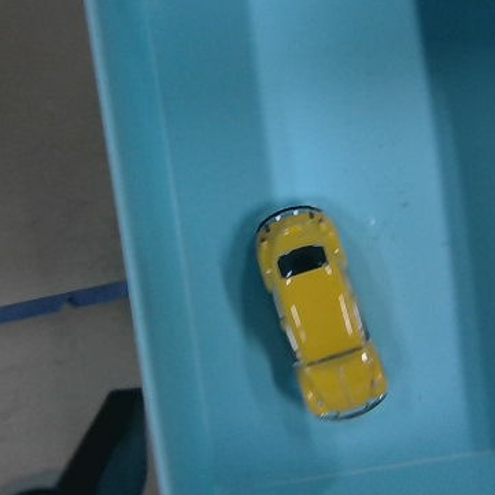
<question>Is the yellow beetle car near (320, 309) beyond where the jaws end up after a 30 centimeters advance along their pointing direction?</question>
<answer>No</answer>
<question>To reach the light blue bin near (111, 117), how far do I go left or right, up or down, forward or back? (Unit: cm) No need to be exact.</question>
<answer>Left 9 centimeters; up 7 centimeters; forward 12 centimeters</answer>
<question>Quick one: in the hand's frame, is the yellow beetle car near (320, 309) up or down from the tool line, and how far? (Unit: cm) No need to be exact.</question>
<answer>Down 3 centimeters</answer>
